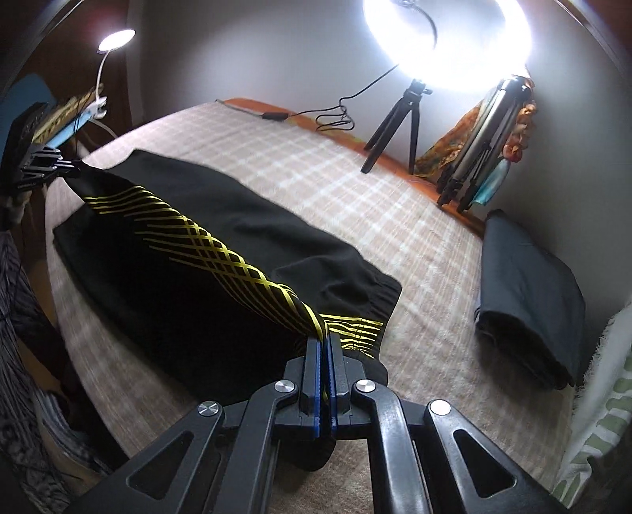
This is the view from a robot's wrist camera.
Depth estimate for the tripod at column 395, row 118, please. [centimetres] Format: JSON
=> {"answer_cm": 34.5}
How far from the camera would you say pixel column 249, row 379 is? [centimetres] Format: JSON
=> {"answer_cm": 16.6}
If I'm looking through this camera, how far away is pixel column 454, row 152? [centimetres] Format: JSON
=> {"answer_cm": 38.3}
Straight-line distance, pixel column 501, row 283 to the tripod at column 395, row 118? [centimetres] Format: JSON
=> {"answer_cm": 31.9}
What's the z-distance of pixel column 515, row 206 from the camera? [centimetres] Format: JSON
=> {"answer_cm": 35.7}
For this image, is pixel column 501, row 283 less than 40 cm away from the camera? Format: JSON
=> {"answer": true}
